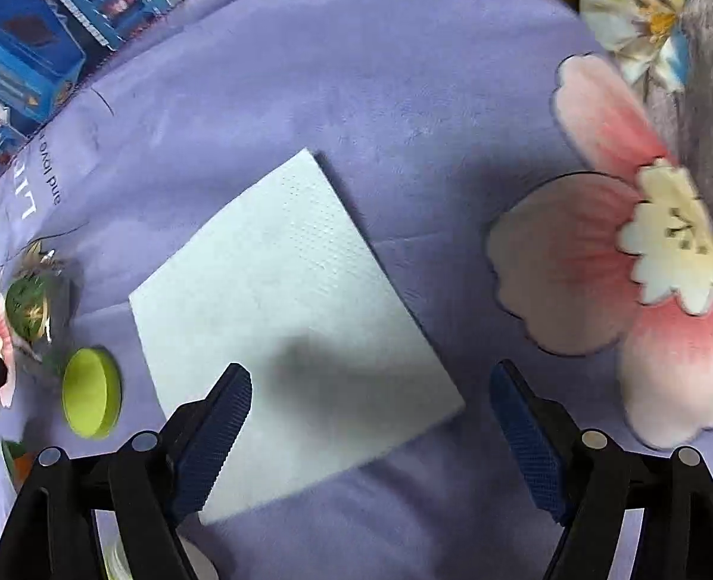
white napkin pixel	(x=287, y=318)
